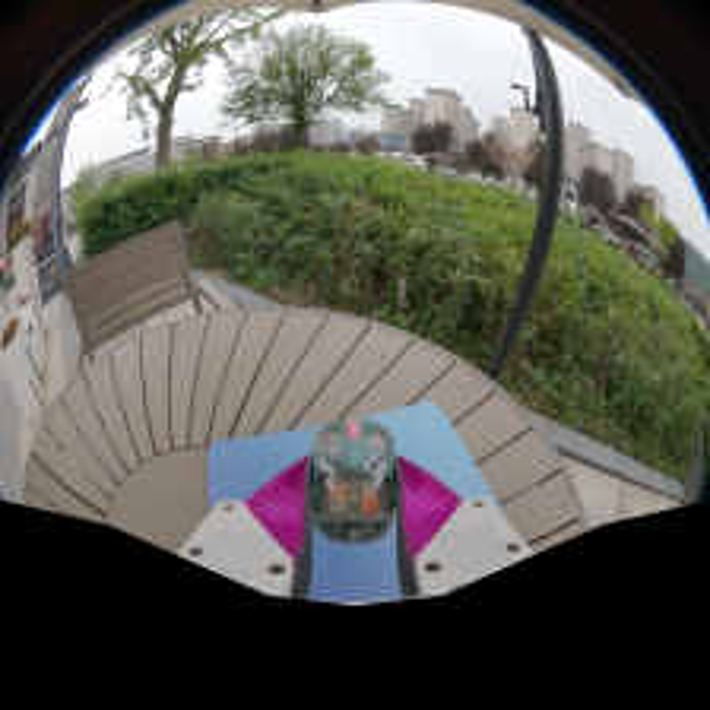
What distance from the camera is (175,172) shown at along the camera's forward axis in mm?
2112

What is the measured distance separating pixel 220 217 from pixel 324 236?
3.546 feet

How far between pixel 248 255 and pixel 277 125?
396.0cm

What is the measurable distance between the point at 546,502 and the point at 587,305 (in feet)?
4.933

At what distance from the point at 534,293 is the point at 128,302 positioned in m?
1.192

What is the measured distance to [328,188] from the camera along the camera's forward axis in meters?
2.118

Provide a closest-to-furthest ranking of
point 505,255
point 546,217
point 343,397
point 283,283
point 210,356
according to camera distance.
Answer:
1. point 343,397
2. point 210,356
3. point 546,217
4. point 505,255
5. point 283,283

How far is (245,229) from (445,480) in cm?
226.6

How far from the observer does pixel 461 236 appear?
1247 millimetres

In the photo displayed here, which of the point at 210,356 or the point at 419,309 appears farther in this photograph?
the point at 419,309

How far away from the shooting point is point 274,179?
231.8 cm

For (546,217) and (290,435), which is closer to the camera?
(290,435)

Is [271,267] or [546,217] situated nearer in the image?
[546,217]

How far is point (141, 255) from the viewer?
2.140ft

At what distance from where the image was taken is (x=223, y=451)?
244 millimetres

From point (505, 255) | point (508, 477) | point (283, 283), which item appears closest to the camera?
point (508, 477)

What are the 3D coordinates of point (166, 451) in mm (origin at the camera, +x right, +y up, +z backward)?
(-206, -106, -236)

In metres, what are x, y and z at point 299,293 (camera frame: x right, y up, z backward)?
(-0.414, 0.450, -1.994)

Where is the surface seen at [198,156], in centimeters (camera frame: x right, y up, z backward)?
(-251.4, 314.8, -298.0)

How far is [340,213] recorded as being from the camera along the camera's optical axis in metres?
1.662

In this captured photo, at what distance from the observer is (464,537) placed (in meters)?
0.072

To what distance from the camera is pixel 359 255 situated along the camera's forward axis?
1634 mm

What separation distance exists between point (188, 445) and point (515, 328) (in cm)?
75.5
